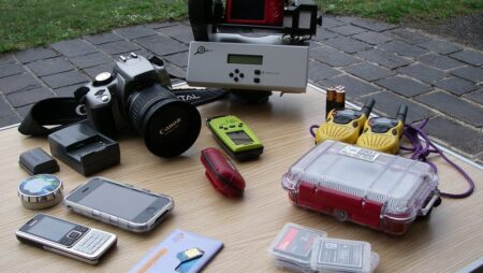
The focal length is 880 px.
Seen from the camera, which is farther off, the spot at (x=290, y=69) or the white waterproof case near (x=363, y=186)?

spot at (x=290, y=69)

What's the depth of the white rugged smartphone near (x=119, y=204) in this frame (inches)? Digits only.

36

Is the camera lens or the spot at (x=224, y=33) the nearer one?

camera lens

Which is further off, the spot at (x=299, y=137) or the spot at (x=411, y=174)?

spot at (x=299, y=137)

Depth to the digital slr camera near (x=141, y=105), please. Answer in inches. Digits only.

39

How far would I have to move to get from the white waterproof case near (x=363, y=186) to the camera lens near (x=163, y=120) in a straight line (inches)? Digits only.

10

